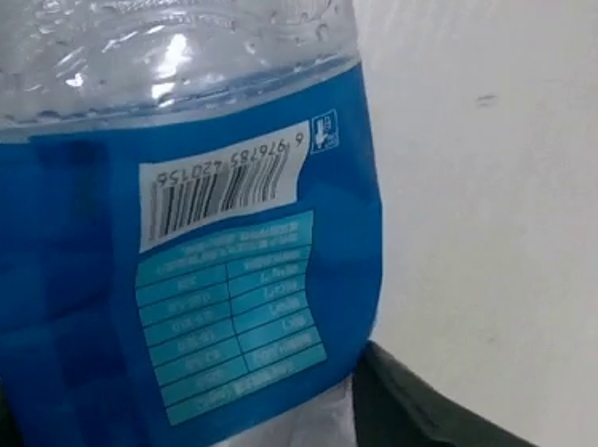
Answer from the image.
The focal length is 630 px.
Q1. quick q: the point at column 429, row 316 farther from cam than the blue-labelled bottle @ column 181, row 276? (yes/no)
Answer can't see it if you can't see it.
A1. Yes

